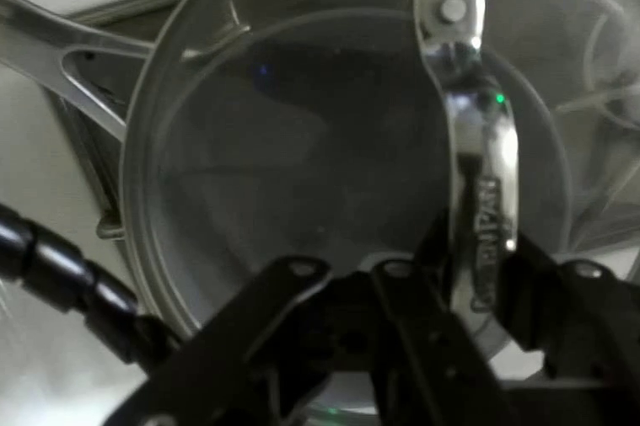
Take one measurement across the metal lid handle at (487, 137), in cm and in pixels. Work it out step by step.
True size ≈ 1.5 cm
Edges: (448, 144), (516, 133)
Size in pixels = √((516 - 448)² + (144 - 133)²) = 69 px
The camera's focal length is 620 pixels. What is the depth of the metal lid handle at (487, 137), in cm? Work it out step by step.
Distance = focal length · true size / size in pixels = 620 · 1.5 / 69 = 13.5 cm
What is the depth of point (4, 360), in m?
0.392
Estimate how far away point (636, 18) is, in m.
0.177
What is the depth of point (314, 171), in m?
0.182
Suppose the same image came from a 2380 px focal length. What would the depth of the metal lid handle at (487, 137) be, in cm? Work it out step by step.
Distance = focal length · true size / size in pixels = 2380 · 1.5 / 69 = 51.7 cm
